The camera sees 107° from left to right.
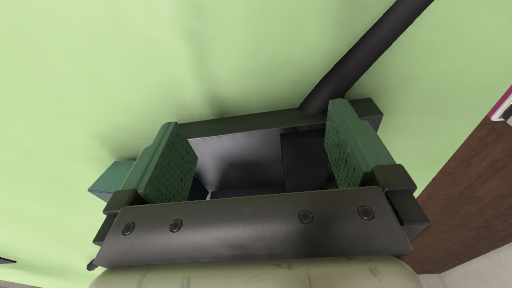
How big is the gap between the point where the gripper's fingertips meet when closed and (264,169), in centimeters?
7.0

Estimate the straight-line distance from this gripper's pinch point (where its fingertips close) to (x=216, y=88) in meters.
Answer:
0.055

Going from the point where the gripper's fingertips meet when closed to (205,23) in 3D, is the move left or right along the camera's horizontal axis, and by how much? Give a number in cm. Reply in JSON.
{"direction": "left", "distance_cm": 3.2}

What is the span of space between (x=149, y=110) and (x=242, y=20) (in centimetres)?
11.1

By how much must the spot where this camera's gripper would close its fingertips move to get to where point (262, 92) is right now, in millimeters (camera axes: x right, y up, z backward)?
(6, 35, -28)

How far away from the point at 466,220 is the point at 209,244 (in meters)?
3.397

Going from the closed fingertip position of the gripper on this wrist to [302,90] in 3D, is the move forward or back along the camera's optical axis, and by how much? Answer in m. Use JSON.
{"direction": "forward", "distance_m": 0.027}

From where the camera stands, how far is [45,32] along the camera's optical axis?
5.02 inches

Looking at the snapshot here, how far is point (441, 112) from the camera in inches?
6.83

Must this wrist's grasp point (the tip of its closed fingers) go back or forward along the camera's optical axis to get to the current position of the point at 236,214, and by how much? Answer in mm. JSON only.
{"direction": "back", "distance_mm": 67}

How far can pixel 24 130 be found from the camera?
18.9 cm

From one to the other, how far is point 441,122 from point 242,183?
0.203 m

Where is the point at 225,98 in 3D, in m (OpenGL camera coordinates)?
(-0.026, 0.039, -0.163)

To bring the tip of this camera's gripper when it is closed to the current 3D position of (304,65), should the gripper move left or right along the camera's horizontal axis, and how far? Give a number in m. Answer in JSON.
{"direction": "right", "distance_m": 0.037}

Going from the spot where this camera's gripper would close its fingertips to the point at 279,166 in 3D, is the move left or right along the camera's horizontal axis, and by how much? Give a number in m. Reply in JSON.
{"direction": "right", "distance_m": 0.024}

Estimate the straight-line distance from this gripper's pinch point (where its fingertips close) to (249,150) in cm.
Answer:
4.4

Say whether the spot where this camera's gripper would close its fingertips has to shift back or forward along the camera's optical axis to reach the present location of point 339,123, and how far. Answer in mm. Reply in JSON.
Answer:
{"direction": "back", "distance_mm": 33}

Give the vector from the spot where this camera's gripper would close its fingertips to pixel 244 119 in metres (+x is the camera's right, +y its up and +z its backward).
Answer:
(-0.009, 0.014, -0.037)

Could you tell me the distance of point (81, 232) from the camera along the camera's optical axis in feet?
1.235

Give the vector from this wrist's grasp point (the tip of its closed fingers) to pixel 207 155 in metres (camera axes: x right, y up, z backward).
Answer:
(-0.044, -0.018, -0.046)
